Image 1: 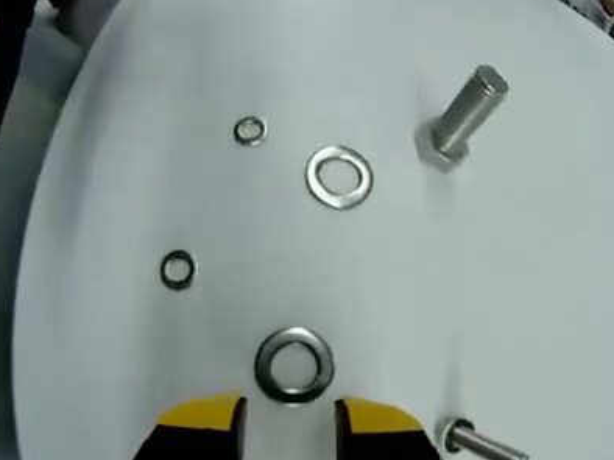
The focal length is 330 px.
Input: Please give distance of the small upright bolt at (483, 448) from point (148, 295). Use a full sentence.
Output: Going straight from the small upright bolt at (483, 448) to point (148, 295) covers 7 in.
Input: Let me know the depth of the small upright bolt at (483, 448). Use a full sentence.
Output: The distance between the lens and the small upright bolt at (483, 448) is 4 in.
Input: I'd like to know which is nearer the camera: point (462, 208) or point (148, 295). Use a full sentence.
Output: Between point (462, 208) and point (148, 295), the one closer to the camera is point (148, 295).
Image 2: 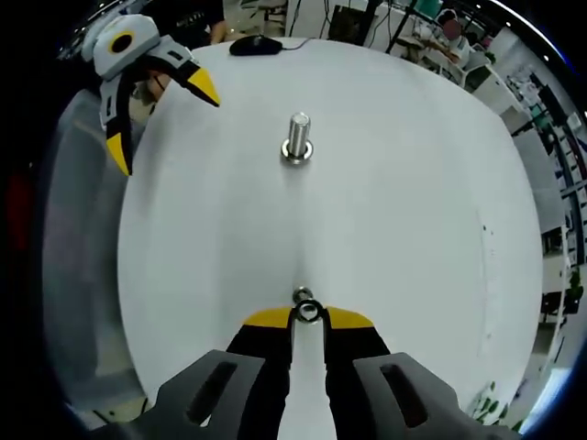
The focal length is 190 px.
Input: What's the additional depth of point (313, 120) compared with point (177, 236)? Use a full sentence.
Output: From the viewpoint, point (313, 120) is farther than point (177, 236) by approximately 2 in.
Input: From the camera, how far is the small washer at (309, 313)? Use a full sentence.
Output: The distance from the camera to the small washer at (309, 313) is 5 in.
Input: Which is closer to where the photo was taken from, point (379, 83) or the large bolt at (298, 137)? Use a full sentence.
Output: Out of point (379, 83) and the large bolt at (298, 137), closest to the camera is the large bolt at (298, 137).
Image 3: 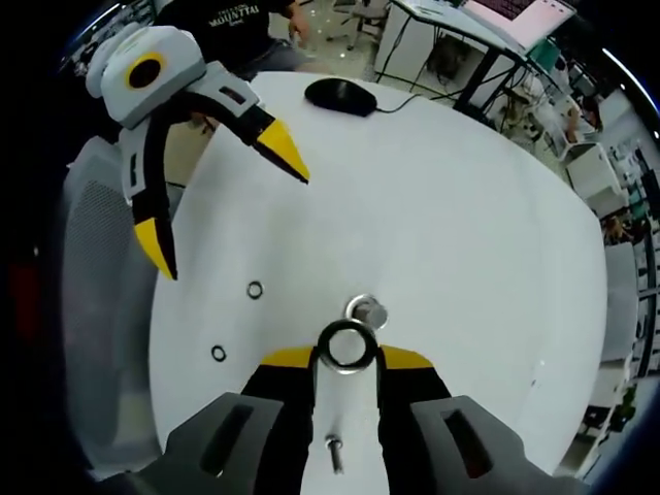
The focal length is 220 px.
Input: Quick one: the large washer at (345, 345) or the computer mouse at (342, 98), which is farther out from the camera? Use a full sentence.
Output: Checking the computer mouse at (342, 98) against the large washer at (345, 345), the farther from the camera turns out to be the computer mouse.
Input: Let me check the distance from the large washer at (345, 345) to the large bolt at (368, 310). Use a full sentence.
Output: The direct distance between the large washer at (345, 345) and the large bolt at (368, 310) works out to 3 in.
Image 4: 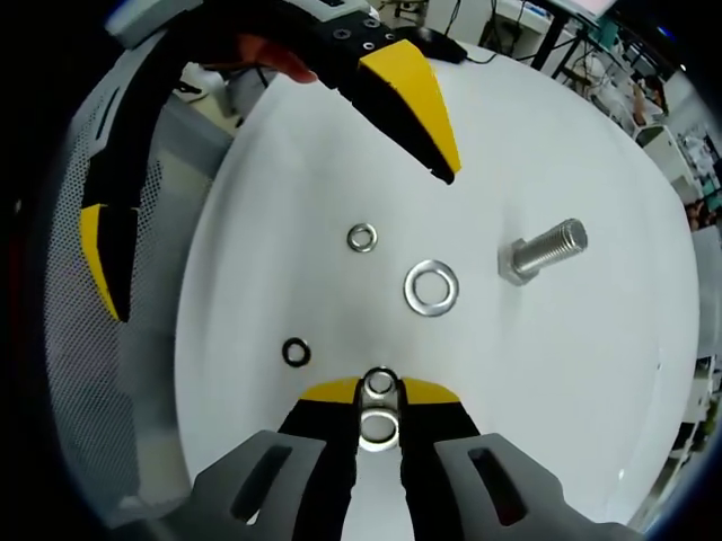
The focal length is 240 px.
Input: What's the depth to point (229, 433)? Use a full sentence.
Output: From the viewpoint of this photo, point (229, 433) is 5 in away.
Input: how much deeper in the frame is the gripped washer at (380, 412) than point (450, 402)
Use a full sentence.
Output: From the viewpoint, the gripped washer at (380, 412) is farther than point (450, 402) by approximately 2 in.
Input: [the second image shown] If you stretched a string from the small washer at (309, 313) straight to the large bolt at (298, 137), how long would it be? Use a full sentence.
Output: The actual distance between the small washer at (309, 313) and the large bolt at (298, 137) is close to 6 in.
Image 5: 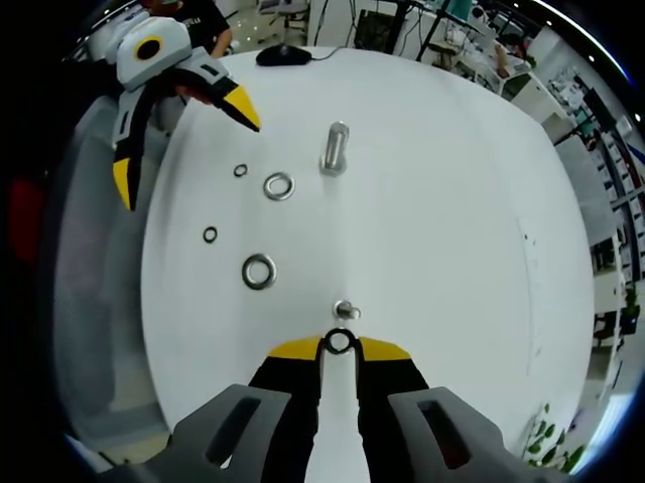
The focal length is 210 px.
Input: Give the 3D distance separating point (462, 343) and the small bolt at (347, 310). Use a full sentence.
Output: The segment joining point (462, 343) and the small bolt at (347, 310) has a length of 6 in.
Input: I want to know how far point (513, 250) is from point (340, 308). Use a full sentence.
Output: Measured point to point, point (513, 250) and point (340, 308) are 12 in apart.
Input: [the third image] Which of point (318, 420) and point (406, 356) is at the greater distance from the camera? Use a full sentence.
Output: Of point (318, 420) and point (406, 356), the one with the larger depth is point (318, 420).
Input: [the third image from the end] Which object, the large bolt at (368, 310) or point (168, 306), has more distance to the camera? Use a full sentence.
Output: Of the pair the large bolt at (368, 310) and point (168, 306), the one farther out is point (168, 306).
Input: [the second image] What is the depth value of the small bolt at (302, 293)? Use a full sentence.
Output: The small bolt at (302, 293) appears at a camera distance of 7 in.
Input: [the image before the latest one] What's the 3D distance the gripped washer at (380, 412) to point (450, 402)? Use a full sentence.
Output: The gripped washer at (380, 412) and point (450, 402) sit about 3 in from each other.
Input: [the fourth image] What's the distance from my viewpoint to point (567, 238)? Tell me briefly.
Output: Point (567, 238) lies at roughly 3 in from the camera.
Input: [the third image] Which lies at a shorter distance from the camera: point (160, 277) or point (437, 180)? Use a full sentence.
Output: When point (160, 277) and point (437, 180) are compared by distance to the camera, the closer is point (160, 277).
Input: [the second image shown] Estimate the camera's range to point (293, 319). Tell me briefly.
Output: Measured from the camera, point (293, 319) is 4 in away.
